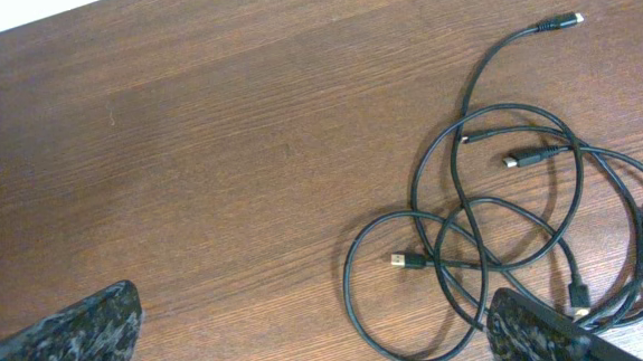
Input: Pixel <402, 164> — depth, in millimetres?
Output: 381
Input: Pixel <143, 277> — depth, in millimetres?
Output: 377
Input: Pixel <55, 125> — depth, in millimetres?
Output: 437
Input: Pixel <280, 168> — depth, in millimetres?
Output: 394
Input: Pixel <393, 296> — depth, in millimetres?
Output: 347
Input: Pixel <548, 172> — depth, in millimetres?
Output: 363
